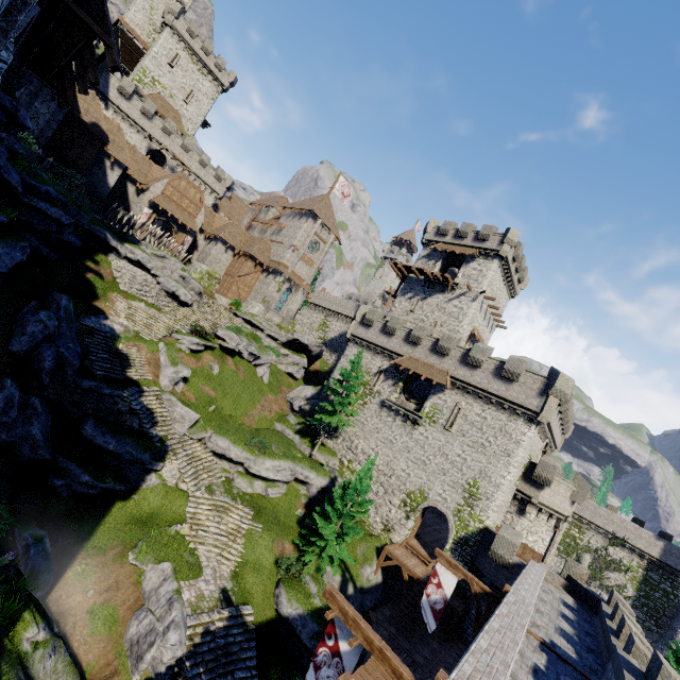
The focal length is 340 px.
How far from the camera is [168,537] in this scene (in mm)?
18844

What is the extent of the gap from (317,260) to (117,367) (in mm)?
30438

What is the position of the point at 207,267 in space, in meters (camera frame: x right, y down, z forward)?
(-16.86, -9.28, 43.34)

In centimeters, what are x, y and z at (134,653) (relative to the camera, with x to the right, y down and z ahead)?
(-845, 1290, 1397)

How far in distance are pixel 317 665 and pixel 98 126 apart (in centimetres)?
3979

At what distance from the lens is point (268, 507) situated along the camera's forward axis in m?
24.4

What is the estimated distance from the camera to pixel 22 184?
1941 cm

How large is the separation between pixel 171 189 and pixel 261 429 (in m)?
28.5

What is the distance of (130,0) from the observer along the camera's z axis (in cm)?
7369

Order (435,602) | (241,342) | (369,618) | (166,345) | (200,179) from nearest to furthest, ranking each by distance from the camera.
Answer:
(435,602) → (369,618) → (166,345) → (241,342) → (200,179)

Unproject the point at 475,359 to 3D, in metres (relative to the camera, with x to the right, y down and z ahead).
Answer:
(11.60, 1.68, 29.12)

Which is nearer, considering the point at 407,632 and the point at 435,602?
the point at 435,602

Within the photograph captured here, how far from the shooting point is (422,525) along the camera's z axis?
35.6 meters

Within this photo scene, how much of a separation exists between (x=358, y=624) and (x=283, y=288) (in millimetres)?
40362

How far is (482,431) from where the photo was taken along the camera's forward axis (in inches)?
1084

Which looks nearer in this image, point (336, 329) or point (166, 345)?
point (166, 345)

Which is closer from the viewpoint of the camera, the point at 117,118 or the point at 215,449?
the point at 215,449

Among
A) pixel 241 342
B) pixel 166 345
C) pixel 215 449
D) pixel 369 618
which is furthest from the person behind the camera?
pixel 241 342

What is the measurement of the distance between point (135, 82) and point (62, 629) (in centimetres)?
6179

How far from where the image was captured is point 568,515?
2769cm

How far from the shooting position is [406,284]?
4356cm

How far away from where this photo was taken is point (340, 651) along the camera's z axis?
907 cm

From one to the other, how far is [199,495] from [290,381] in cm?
2154
